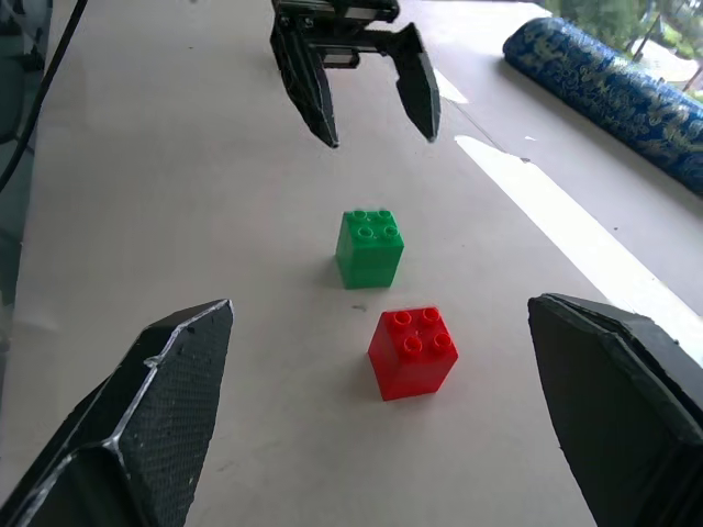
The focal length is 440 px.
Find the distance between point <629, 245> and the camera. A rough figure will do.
It's roughly 33 centimetres from the lens.

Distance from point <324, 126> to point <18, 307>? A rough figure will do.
Best guess: 18 centimetres.

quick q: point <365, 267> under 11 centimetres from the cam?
No

